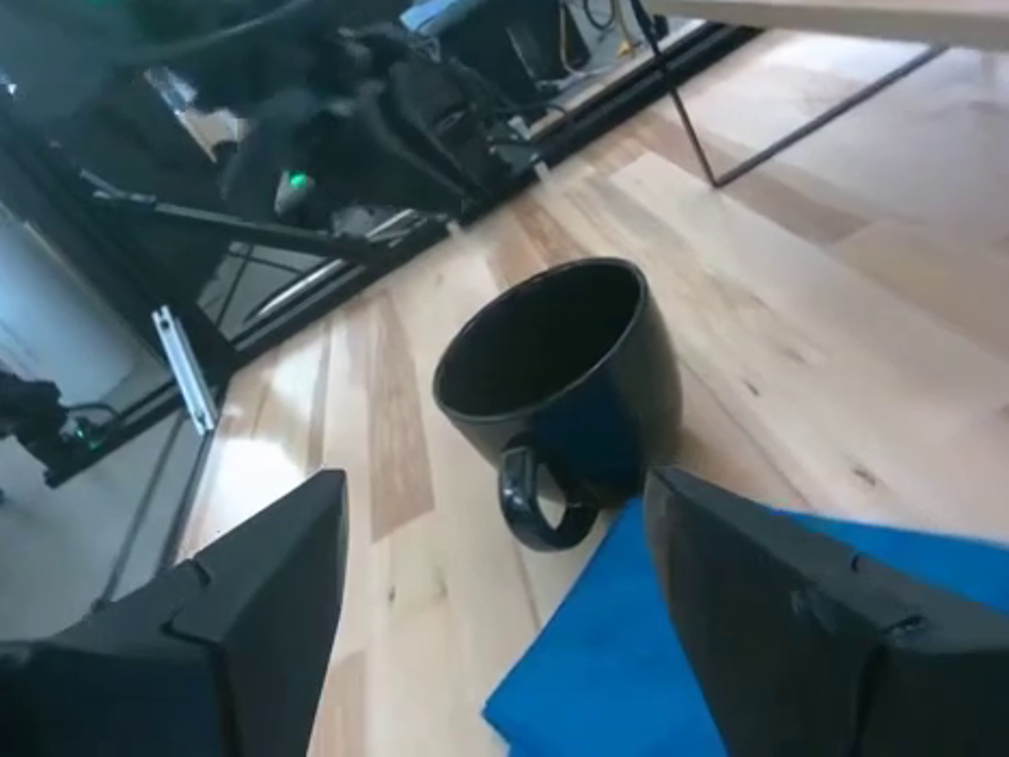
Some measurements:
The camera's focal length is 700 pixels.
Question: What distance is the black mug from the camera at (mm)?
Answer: around 376 mm

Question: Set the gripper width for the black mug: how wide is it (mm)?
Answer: around 95 mm

